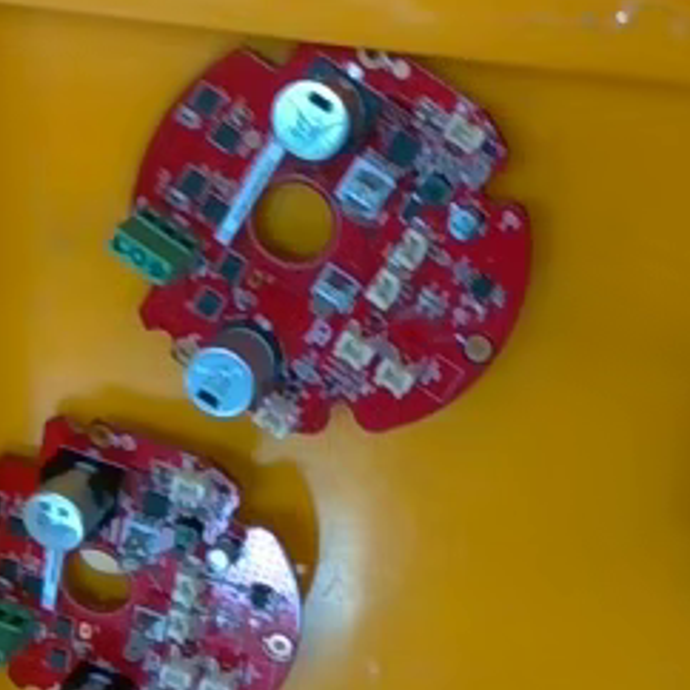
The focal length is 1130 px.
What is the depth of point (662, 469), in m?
0.281
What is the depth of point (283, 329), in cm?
25.8
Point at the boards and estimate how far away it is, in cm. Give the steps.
Location: (323, 232)
Edges: (115, 249), (528, 229)
Span in pixels = √((528 - 115)² + (249 - 229)²) = 413 px
True span ≈ 9.1 cm
Depth = focal length × true span / span in pixels = 1130 × 9.1 / 413 = 24.9 cm
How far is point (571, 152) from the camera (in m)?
0.253
